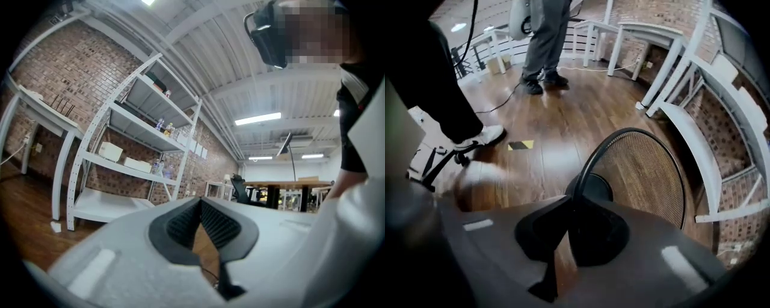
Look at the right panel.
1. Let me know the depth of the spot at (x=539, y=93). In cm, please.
The spot at (x=539, y=93) sits about 62.4 cm away.
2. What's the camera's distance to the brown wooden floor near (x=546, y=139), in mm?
I'd say 434 mm.
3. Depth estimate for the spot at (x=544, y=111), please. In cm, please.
About 53.0 cm from the camera.
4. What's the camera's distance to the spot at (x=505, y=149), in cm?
It's about 39.1 cm away.
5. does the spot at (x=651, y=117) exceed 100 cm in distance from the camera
no
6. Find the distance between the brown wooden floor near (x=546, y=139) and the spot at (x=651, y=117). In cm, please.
Approximately 86.2 cm.
